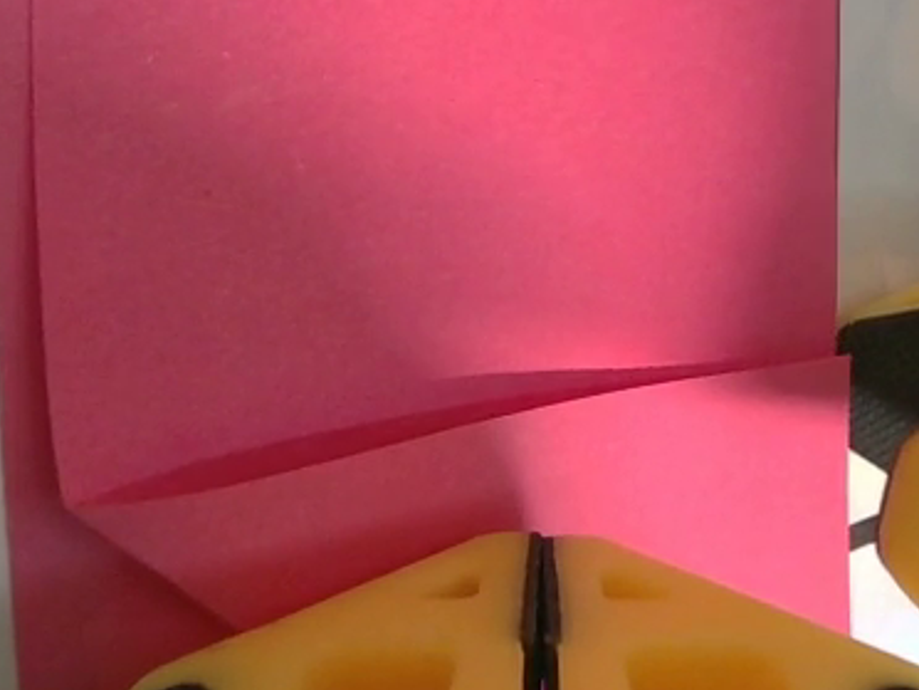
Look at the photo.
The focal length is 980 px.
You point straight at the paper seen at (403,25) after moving 1 cm left and 5 cm up.
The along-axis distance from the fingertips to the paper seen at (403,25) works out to 2 cm.
